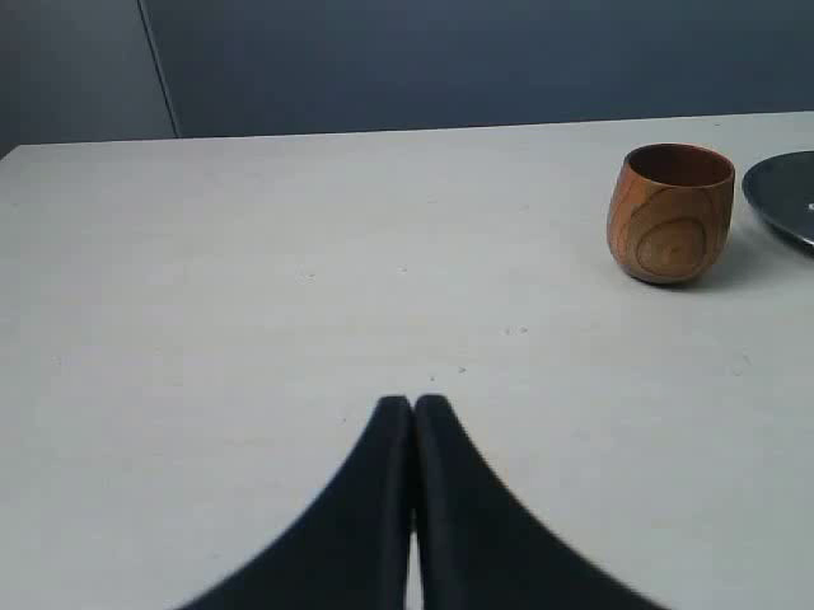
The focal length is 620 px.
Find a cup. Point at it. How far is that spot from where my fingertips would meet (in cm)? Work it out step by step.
Where the fingertips would meet: at (413, 443), depth ≈ 12.0 cm
Cup: at (670, 203), depth ≈ 38.2 cm
Ahead = object depth - fingertip depth = 38.2 - 12.0 = 26.2 cm
Right of the fingertips ≈ 16.0 cm
Down from the fingertips ≈ -7.6 cm
Distance = √(ahead² + right² + down²) = √(26.2² + 16.0² + (-7.6)²) = 31.6 cm
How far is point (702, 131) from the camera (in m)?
0.63
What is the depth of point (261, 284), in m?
0.45
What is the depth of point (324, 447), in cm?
32.4
